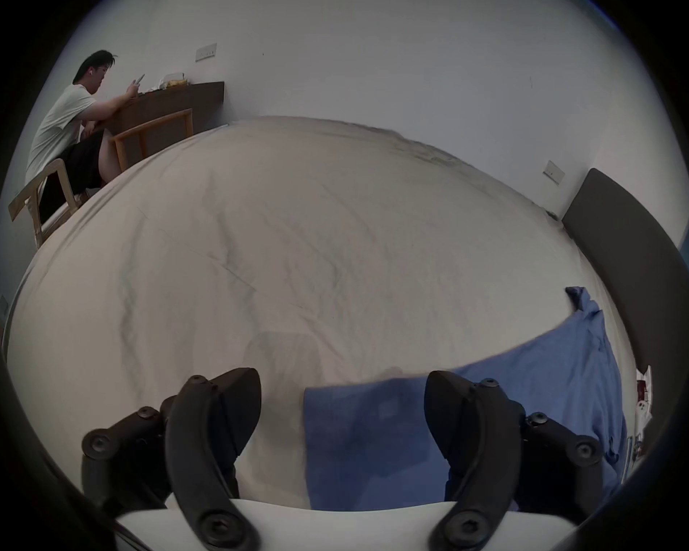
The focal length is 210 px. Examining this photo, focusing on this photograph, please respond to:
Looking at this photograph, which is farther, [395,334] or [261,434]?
[395,334]

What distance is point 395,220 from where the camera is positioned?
0.270 metres

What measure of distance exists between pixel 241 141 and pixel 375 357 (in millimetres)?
618

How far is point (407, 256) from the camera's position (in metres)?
0.222

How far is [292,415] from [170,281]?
0.155 meters

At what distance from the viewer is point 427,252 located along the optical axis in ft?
0.771

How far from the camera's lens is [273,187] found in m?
0.277

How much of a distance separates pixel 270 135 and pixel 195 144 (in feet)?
0.778

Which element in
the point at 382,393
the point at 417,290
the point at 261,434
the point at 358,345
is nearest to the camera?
the point at 261,434

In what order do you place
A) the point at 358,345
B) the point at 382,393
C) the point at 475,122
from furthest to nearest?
the point at 475,122 > the point at 358,345 > the point at 382,393

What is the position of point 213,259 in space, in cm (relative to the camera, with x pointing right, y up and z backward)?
(-12.4, 1.5, -17.0)

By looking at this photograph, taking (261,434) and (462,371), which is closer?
(261,434)

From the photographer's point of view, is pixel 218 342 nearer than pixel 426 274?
Yes

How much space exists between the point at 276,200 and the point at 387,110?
931mm

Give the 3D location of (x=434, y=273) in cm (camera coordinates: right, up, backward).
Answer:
(9.9, 0.2, -21.2)

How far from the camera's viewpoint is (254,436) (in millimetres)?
89

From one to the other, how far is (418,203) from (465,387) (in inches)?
12.50

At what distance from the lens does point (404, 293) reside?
0.185 m

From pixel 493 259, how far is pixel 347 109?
0.994m

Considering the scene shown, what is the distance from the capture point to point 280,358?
0.415 feet

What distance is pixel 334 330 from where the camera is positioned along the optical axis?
0.485 ft

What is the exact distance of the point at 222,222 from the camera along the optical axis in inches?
8.13

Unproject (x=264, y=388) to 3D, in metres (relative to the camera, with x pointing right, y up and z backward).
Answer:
(-0.051, -0.071, -0.111)
